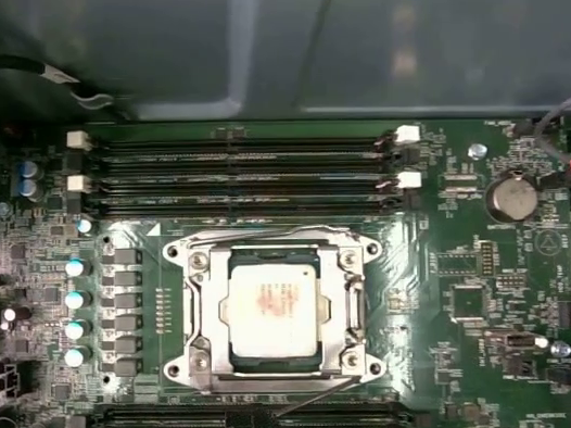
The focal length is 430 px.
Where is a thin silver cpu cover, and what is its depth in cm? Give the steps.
Pixel: (204, 324)
Edge pixels: (185, 315), (363, 306)
Size in the image = sqrt((363 - 185)^2 + (315 - 306)^2) = 178 px
Actual size ≈ 8.2 cm
Distance from the camera = focal length * actual size / size in the image = 430 * 8.2 / 178 = 19.8 cm
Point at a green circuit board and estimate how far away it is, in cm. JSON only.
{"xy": [485, 356], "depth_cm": 20.0}
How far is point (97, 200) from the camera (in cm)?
20.0
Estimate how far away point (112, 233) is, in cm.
20.6
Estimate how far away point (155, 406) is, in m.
0.20
